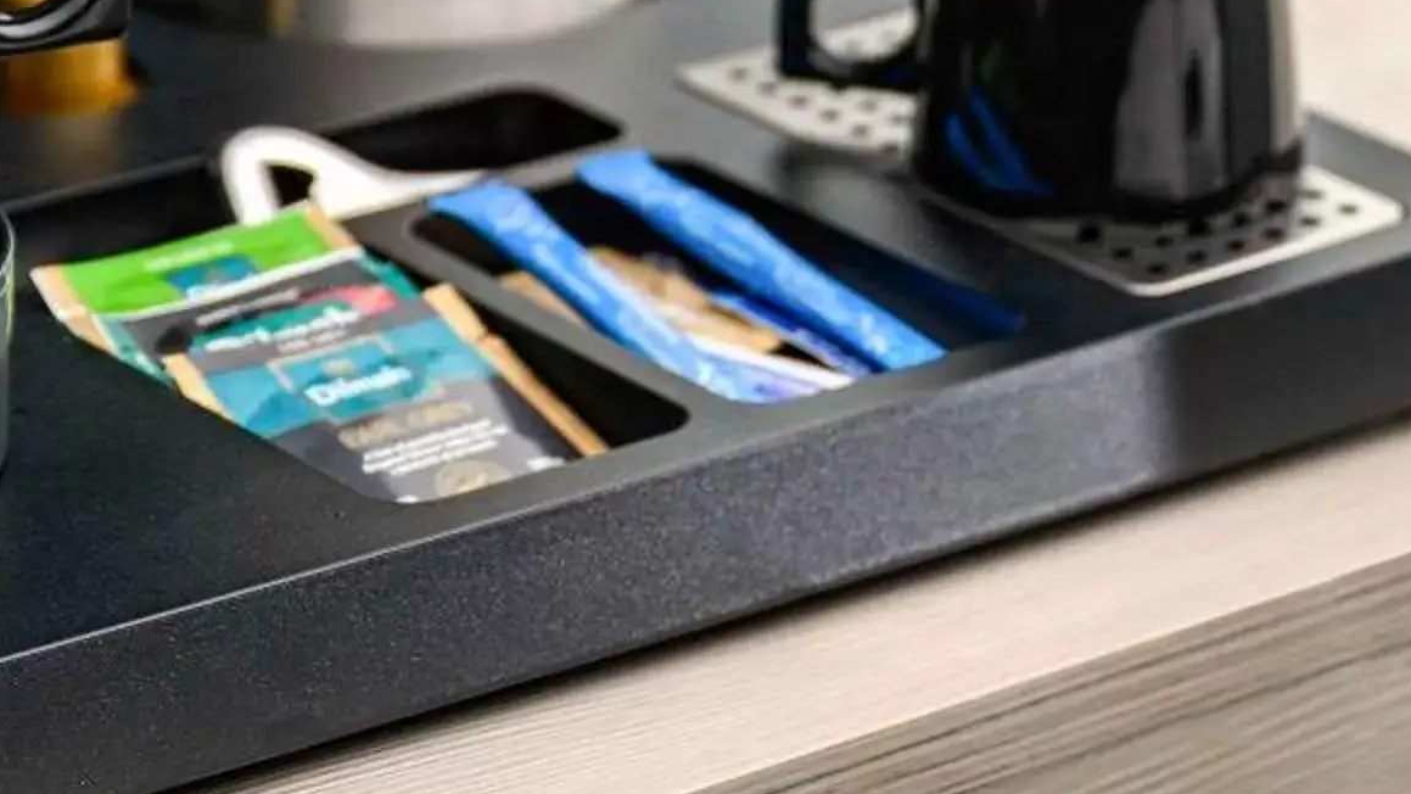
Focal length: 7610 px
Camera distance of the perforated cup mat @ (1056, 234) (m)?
1.46 metres.
